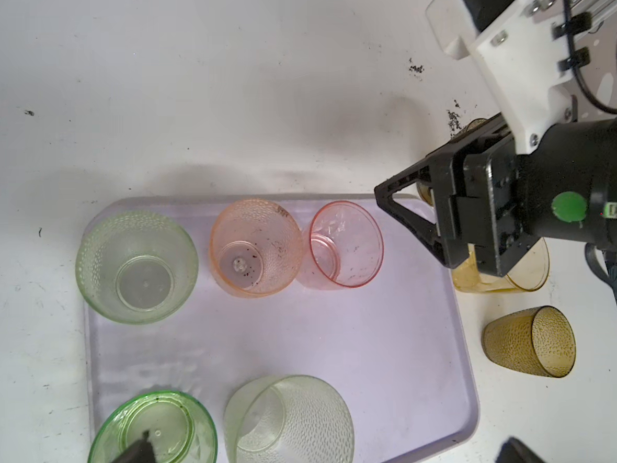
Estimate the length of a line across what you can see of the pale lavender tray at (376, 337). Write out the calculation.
Real size: about 38.6 cm
Edge pixels: (89, 400), (453, 291)
Apparent size = sqrt((453 - 89)^2 + (400 - 291)^2) = 380 px
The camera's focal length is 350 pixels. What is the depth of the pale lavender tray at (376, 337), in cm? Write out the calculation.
Distance from the camera = focal length * real size / apparent size = 350 * 38.6 / 380 = 35.6 cm
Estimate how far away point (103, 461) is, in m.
0.218
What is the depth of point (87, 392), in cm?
27.6
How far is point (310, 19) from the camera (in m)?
0.452
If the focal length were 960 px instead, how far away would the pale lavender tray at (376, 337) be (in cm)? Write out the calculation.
Distance from the camera = focal length * real size / apparent size = 960 * 38.6 / 380 = 97.5 cm
